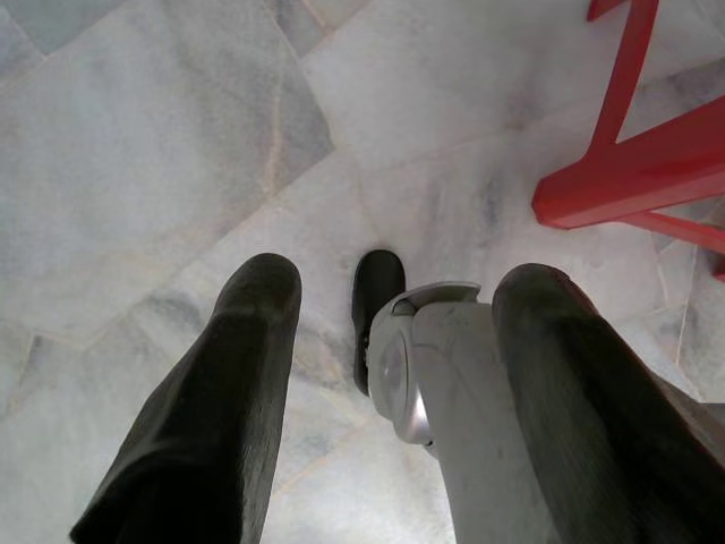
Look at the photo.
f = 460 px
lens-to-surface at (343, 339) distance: 63.8cm.
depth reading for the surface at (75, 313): 62.3cm.
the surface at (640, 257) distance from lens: 66.1cm.
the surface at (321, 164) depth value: 63.3cm.
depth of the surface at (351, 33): 63.2cm.
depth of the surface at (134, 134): 62.1cm.
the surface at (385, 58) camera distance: 63.5cm.
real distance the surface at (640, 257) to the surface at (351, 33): 52.1cm.
